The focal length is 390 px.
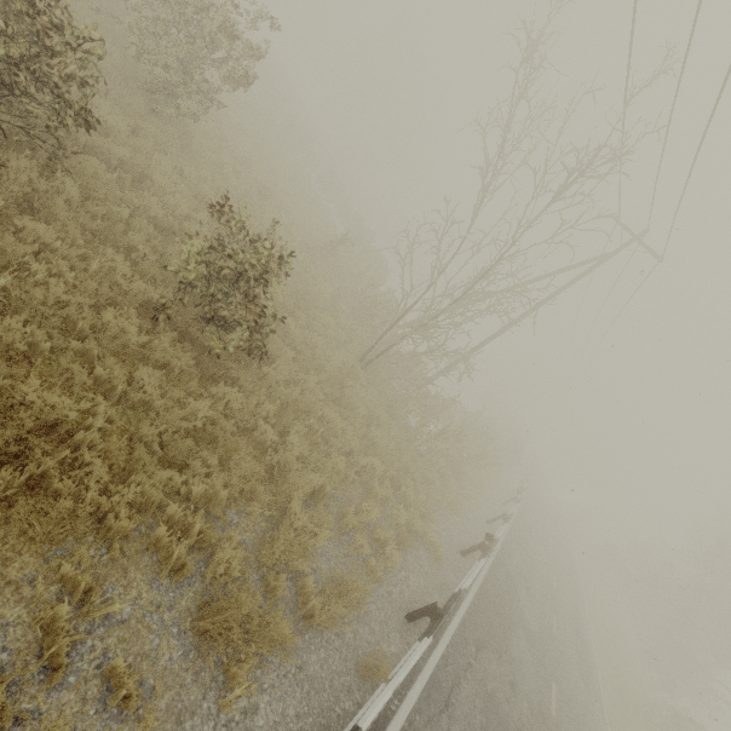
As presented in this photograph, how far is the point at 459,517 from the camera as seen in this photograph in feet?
44.7

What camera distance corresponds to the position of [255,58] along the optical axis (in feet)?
34.9

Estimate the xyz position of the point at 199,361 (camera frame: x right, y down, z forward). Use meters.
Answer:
(-3.03, -0.08, 7.09)

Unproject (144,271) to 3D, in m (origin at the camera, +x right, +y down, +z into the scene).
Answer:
(-3.74, -1.59, 6.59)

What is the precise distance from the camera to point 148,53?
1038 centimetres

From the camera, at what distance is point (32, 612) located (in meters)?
3.39

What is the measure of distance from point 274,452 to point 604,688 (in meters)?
21.3

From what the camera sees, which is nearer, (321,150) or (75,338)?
(75,338)

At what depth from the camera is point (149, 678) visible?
150 inches

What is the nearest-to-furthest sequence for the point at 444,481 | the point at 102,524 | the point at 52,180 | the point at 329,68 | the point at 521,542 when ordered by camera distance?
the point at 102,524
the point at 52,180
the point at 444,481
the point at 521,542
the point at 329,68

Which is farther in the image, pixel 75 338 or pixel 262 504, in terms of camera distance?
pixel 262 504

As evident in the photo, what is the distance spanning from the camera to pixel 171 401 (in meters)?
5.78

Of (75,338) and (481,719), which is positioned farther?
(481,719)

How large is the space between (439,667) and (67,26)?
39.8ft

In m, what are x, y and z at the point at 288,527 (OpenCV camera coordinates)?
(-1.22, 2.57, 6.21)

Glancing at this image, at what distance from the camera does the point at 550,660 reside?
12879mm

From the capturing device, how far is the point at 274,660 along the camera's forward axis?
16.4ft

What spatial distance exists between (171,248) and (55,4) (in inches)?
143

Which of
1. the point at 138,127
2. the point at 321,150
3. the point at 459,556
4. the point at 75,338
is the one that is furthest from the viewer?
the point at 321,150

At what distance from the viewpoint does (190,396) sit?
6460 mm

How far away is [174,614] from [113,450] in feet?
6.79

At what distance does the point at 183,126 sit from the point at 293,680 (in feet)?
45.4
